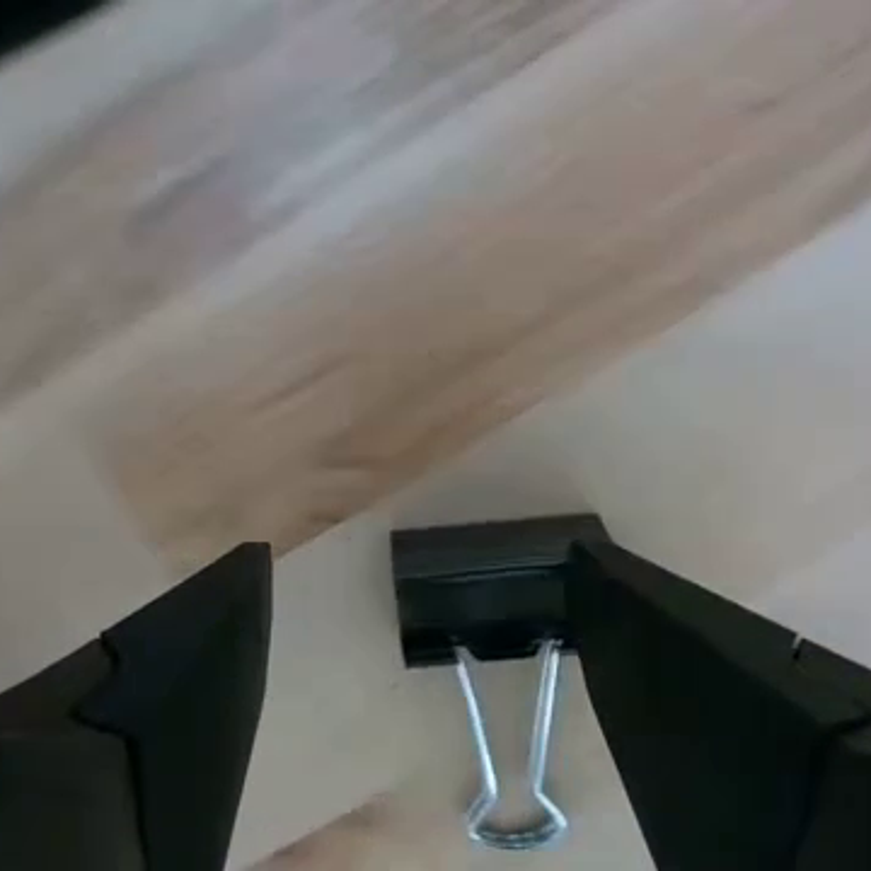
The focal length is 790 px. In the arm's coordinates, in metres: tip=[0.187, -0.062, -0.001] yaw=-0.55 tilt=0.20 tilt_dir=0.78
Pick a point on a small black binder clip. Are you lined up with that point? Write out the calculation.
Small black binder clip: pixel (497, 603)
Spot straight below the gripper: (428, 579)
Gap right in the image: about 0.010 m
Gap up in the image: about -0.003 m
Image right, in the arm's axes = (cos(yaw), sin(yaw)) = (cos(-0.55), sin(-0.55)) = (0.853, -0.523)
Image up, in the arm's axes = (-sin(yaw), cos(yaw)) = (0.523, 0.853)
Move = gap right * image right + gap up * image up = 0.010 * (0.853, -0.523) + (-0.003) * (0.523, 0.853) = (0.007, -0.008) m
New position = tip + move = (0.187, -0.062) + (0.007, -0.008) = (0.194, -0.070) m
Length of the move = sqrt(0.007^2 + (-0.008)^2) = 0.011 m
Lined up (within 0.02 m)? 0.011 < 0.02, so yes
